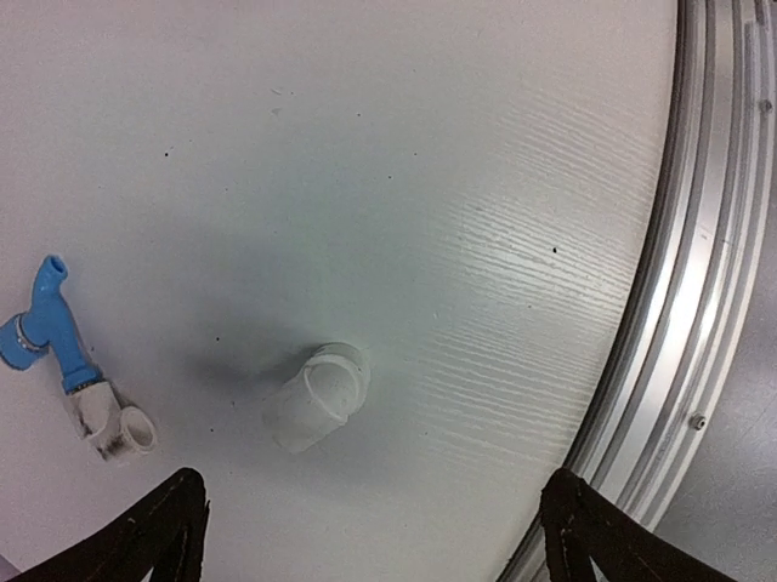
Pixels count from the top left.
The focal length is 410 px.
Input: Which of the small white fitting near (113,427) or the light blue faucet would a wiper moving upward from the image's bottom border reach sooner?
[A] the light blue faucet [B] the small white fitting
Output: B
Input: From the viewpoint of someone looking back toward the camera, is the small white fitting near (113,427) left of the loose white fitting near (318,395)?
[A] yes [B] no
Output: B
Input: If someone meant to list the loose white fitting near (318,395) and the light blue faucet from right to left but mistakenly went left to right, which would they name first, the loose white fitting near (318,395) or the light blue faucet?
[A] the loose white fitting [B] the light blue faucet
Output: B
Input: To put the light blue faucet at the image centre by turning the camera, should the camera turn left or right?
[A] right [B] left
Output: B
